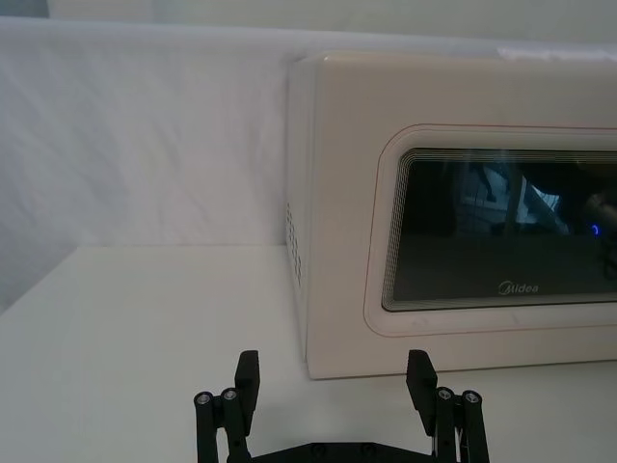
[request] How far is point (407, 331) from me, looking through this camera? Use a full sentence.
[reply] Looking through the camera, point (407, 331) is about 29.5 cm away.
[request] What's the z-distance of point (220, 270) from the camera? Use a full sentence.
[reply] Seen from the camera, point (220, 270) lies at a depth of 49.6 cm.
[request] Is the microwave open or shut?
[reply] The microwave is shut.
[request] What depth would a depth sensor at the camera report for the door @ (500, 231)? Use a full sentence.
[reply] The camera's distance to the door @ (500, 231) comes out to 27.9 cm.
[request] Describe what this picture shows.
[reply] A pale Midea microwave with a dark glass window sits on a white surface in front of a white sheet-like backdrop, with two black gripper fingers in the foreground.
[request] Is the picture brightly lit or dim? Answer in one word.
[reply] Dim
